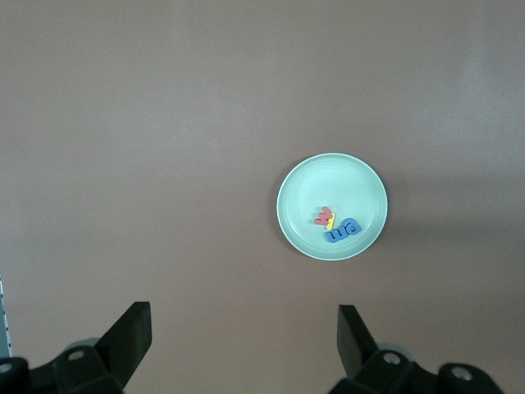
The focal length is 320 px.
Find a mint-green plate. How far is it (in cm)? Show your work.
Pixel: (340, 182)
Edges: (293, 245), (370, 168)
Size in pixels = √((370 − 293)² + (245 − 168)²) = 109 px
Physical size ≈ 19.8 cm
Distance = focal length × physical size / size in pixels = 320 × 19.8 / 109 = 58.1 cm
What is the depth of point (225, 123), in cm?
59.9
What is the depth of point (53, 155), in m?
0.638
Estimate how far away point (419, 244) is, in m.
0.602
